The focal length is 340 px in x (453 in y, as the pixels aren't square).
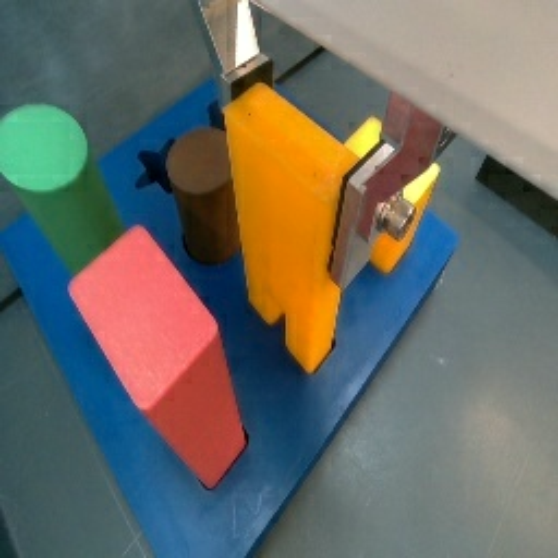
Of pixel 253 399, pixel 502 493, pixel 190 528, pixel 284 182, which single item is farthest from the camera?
pixel 502 493

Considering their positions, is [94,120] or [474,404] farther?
[94,120]

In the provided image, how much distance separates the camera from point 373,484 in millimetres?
215

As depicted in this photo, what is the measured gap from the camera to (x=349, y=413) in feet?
0.727

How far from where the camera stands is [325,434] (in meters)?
0.179

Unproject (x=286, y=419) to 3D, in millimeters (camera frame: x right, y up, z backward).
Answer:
(8, -56, -183)

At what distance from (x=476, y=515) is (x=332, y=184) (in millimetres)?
194

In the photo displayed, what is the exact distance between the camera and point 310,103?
371mm

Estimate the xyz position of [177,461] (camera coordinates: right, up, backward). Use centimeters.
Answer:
(-4.9, -6.9, -17.4)

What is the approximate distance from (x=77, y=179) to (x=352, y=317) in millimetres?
153

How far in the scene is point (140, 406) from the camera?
0.084m

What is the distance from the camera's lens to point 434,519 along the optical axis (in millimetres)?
207

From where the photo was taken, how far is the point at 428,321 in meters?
0.262

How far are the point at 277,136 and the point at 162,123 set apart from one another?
0.193m

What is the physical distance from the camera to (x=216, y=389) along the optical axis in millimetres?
107

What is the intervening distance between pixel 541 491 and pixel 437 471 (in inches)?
2.50

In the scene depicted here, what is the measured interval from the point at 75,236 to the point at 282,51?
1.036ft

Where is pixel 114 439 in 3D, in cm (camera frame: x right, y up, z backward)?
(-8.3, -6.3, -17.9)

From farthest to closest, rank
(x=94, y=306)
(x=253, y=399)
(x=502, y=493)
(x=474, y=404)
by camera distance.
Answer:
(x=474, y=404) > (x=502, y=493) > (x=253, y=399) > (x=94, y=306)

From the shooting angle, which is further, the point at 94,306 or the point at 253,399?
the point at 253,399

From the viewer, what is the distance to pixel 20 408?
23.6 cm

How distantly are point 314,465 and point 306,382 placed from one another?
55mm
